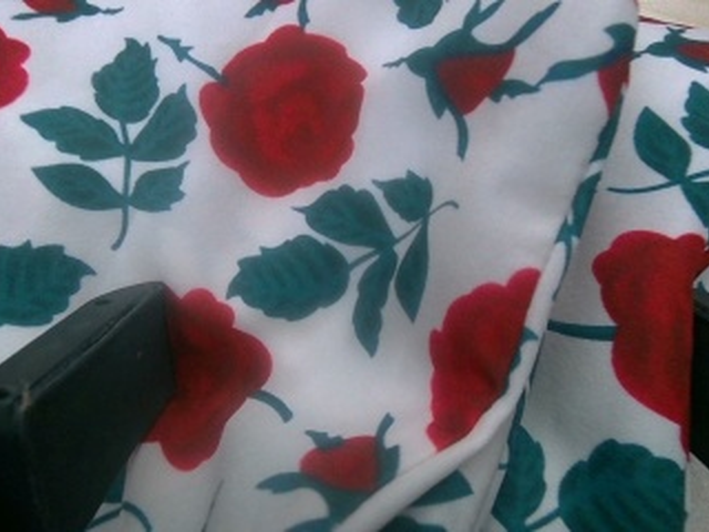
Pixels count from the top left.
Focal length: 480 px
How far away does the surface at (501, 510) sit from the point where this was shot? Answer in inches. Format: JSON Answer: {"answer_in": 3.1}
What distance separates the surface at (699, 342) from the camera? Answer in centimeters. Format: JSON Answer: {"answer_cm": 7.3}
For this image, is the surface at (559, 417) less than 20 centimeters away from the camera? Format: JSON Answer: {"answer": true}
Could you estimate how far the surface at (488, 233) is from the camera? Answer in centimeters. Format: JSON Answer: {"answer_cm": 8.4}
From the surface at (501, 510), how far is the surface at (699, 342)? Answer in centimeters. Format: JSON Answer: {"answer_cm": 4.1}
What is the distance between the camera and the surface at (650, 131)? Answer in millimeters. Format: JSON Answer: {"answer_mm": 96}
